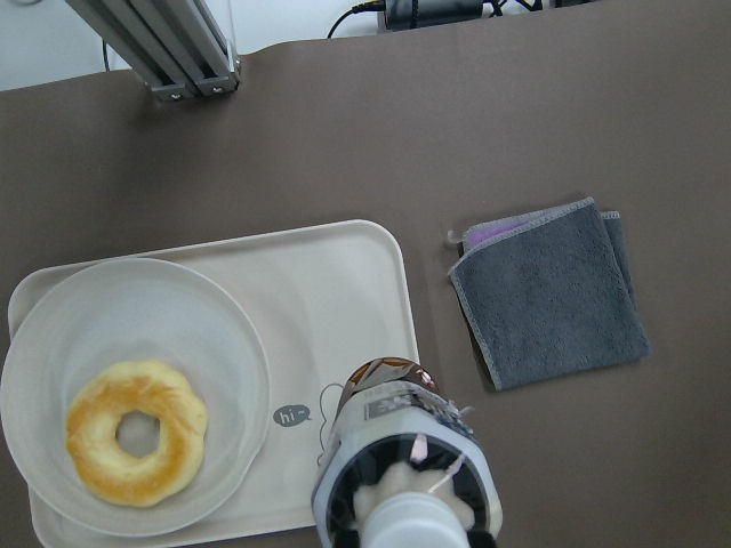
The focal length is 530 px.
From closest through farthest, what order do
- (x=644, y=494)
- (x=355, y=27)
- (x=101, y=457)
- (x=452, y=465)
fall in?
(x=452, y=465)
(x=101, y=457)
(x=644, y=494)
(x=355, y=27)

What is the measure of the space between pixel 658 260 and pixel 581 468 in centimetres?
17.3

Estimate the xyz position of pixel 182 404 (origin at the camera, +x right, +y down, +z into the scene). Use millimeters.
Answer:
(-133, 95, 379)

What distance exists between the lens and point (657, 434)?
407mm

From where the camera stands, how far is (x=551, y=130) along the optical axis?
16.74 inches

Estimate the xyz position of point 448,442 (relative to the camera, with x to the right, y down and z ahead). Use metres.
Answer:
(0.028, 0.059, 0.182)

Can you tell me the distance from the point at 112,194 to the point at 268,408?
21.2 cm

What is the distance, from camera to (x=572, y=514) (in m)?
0.403

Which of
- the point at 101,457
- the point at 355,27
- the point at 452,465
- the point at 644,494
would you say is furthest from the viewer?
the point at 355,27

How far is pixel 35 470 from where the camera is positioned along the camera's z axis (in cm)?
38.8

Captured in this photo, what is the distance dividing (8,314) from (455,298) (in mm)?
348

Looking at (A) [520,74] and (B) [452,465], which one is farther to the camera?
(A) [520,74]

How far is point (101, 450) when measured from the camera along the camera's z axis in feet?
1.251

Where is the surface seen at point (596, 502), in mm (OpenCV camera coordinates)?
(176, 177, 404)

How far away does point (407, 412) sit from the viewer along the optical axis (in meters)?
0.201

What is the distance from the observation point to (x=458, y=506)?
0.559ft

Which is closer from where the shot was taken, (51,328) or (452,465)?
(452,465)

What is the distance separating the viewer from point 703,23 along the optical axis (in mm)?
430

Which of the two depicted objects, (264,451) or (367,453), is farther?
(264,451)

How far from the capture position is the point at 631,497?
40.4 cm

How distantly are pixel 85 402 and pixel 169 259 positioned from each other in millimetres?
120

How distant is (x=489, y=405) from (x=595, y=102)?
10.16 inches

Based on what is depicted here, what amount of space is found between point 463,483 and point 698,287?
0.337 metres
